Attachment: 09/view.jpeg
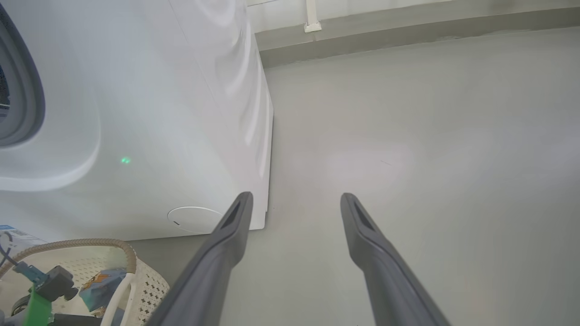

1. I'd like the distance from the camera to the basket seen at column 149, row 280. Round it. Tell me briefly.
The camera is 13 in from the basket seen at column 149, row 280.
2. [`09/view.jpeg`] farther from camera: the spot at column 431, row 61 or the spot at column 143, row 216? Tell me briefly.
That's the spot at column 431, row 61.
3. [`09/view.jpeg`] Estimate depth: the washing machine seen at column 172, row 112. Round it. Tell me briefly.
The camera is 9 in from the washing machine seen at column 172, row 112.
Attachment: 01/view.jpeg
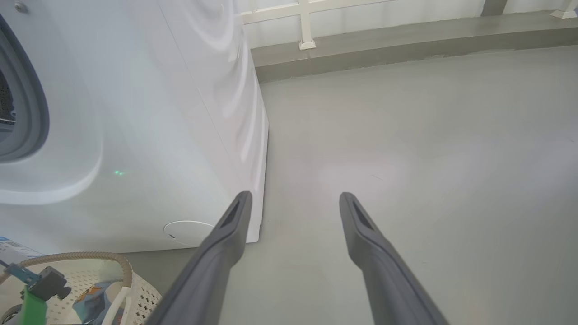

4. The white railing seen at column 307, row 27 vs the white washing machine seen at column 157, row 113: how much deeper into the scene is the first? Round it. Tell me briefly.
My estimate is 25 in.
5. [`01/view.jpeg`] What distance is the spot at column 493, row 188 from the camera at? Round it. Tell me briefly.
17 in from the camera.
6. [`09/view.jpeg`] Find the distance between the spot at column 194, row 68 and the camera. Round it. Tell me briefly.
9 in.
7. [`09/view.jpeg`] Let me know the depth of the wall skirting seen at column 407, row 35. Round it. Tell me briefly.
About 32 in from the camera.
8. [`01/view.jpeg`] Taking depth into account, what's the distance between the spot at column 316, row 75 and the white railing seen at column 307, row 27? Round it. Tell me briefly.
Best guess: 7 in.
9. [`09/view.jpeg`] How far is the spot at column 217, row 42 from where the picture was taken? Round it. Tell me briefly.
The depth is 12 in.
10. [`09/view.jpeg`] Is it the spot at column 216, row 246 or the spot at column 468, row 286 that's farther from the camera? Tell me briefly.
That would be the spot at column 468, row 286.
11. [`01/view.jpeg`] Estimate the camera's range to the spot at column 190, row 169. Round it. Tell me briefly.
Estimated at 11 in.
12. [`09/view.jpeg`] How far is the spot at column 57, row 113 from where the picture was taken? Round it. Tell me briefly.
Around 9 in.
